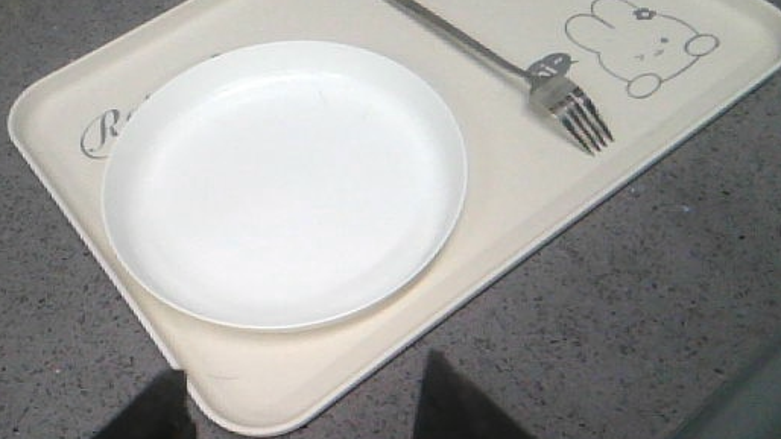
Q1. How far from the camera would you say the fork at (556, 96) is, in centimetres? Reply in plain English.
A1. The estimated depth of the fork at (556, 96) from the camera is 38.5 centimetres.

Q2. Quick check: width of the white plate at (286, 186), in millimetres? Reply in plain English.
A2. The physical width of the white plate at (286, 186) comes out to 182 millimetres.

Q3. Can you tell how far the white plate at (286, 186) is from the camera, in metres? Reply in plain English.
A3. Along the camera's viewing axis, the white plate at (286, 186) is 0.388 metres out.

